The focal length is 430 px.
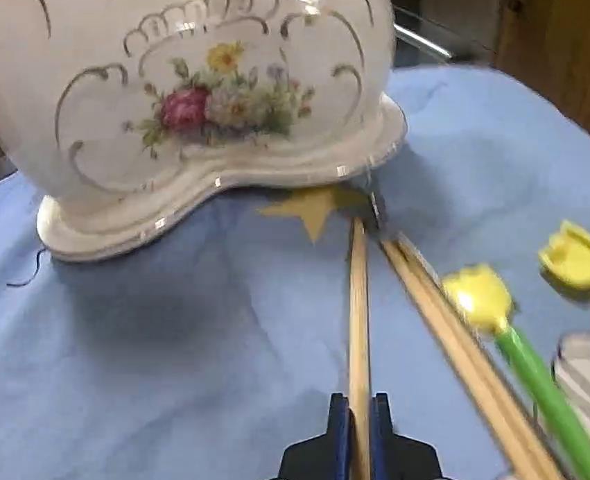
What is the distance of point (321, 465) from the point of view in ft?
0.271

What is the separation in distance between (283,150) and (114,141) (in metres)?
0.068

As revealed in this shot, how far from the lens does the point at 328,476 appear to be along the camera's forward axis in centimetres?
7.8

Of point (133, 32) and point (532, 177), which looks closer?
point (133, 32)

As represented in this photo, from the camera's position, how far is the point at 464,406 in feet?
0.387

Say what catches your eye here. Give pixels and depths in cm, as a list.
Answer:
- single wooden chopstick (359, 323): 14.4 cm
- white floral ceramic utensil holder (174, 80): 13.7 cm

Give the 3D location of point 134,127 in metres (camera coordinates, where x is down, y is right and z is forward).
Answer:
(-0.041, -0.057, 0.140)

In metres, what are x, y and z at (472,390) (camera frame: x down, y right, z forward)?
(0.047, 0.056, 0.121)

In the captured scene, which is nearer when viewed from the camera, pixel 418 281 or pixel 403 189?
pixel 418 281

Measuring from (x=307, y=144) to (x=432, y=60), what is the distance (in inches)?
24.09

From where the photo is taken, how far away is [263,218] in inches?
7.48

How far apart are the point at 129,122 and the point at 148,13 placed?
0.126 feet

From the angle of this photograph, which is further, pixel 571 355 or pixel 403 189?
pixel 403 189

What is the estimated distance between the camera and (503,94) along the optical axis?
10.31 inches

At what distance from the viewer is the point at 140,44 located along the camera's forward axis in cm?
12.3

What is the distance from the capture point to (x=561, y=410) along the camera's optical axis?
0.106 meters

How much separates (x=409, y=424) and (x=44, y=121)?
154 mm

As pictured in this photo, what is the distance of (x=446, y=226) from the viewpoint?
175 millimetres
